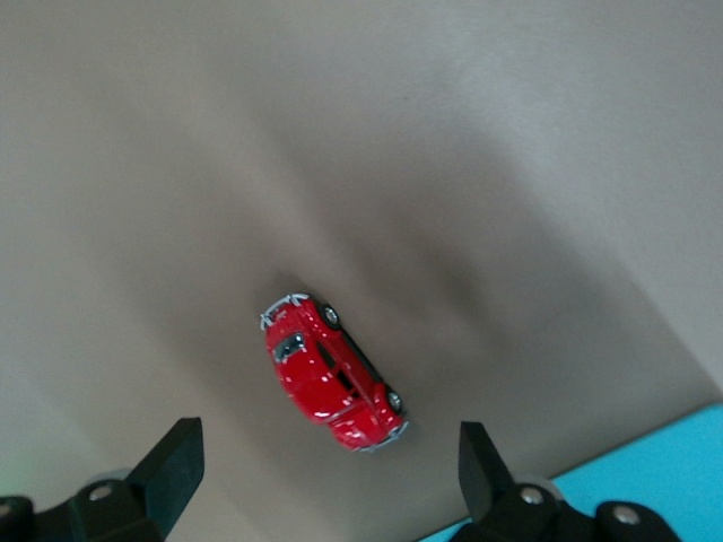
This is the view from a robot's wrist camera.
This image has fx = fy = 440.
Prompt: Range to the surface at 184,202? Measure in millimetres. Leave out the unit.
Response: 278

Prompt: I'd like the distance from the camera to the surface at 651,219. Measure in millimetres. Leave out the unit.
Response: 224

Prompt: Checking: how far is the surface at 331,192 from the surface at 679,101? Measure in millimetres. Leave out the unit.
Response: 180

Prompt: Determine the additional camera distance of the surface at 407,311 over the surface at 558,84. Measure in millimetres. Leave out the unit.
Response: 53

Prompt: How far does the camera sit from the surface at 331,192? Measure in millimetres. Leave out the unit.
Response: 256

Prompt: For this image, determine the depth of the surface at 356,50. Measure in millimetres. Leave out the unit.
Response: 230

